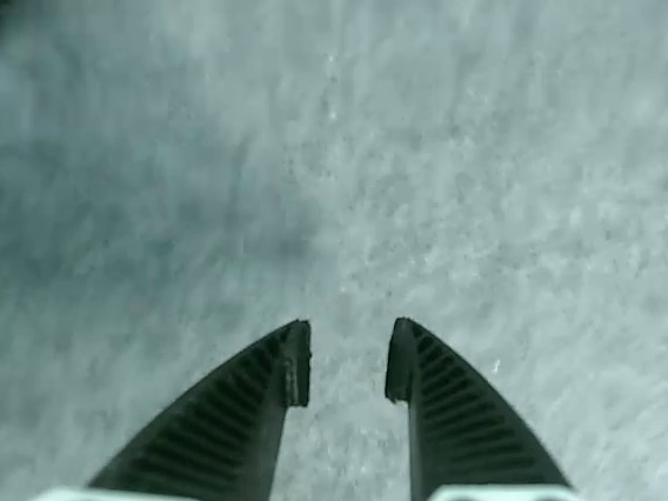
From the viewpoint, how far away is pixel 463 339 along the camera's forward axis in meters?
0.157

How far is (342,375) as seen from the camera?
159mm

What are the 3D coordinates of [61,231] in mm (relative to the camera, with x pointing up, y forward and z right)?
(5, 151, -76)

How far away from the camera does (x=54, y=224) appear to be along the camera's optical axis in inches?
5.94

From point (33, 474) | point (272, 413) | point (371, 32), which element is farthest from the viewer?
point (33, 474)

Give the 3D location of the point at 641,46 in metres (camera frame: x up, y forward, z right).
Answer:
(0.056, 0.142, 0.084)

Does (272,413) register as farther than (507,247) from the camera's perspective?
No

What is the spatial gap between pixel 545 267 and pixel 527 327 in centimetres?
1.9

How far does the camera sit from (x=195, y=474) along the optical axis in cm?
8.2

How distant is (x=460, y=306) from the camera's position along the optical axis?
155 mm

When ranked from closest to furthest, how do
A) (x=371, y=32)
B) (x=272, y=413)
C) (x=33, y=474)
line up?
(x=272, y=413) < (x=371, y=32) < (x=33, y=474)

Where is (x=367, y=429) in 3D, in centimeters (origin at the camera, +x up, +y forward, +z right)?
(-5.4, 16.2, 1.0)

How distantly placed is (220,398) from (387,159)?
0.262ft

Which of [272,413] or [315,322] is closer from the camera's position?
[272,413]

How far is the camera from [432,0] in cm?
14.0

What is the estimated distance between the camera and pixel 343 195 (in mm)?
149

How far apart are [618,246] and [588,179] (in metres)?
0.022

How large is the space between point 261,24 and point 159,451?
108 mm

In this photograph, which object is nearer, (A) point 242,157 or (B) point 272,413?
(B) point 272,413

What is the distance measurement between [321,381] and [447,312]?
0.043 metres

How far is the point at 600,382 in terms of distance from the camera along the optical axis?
159 mm

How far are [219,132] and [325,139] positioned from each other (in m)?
0.029

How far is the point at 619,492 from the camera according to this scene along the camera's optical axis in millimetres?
165
